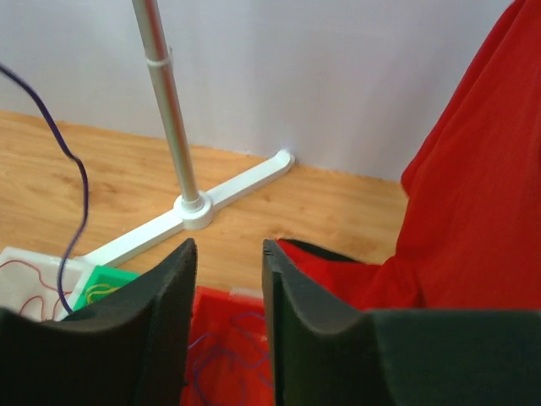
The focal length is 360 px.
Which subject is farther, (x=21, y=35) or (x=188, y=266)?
(x=21, y=35)

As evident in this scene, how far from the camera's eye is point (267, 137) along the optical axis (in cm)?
60.1

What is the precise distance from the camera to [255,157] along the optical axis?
0.635m

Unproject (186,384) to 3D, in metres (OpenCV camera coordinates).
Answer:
(-0.093, 0.200, 0.394)

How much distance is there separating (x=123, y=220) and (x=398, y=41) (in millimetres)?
448

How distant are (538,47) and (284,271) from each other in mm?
244

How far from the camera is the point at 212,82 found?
54.3 centimetres

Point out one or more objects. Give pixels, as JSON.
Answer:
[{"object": "red bin purple strands", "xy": [235, 358]}, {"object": "hanging purple cable", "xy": [86, 187]}]

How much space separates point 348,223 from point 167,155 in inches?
12.97

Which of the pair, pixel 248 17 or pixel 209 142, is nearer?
pixel 248 17

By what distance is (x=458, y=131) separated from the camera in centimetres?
32.3

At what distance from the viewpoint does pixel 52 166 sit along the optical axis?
1.990 feet

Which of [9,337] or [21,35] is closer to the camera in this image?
[9,337]

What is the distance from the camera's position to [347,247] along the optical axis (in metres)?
0.526

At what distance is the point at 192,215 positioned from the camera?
518 mm

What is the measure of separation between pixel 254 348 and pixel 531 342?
42.4 cm

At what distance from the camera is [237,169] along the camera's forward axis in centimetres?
61.4

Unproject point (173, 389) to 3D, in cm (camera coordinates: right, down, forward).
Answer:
(-2.9, 5.6, 10.7)
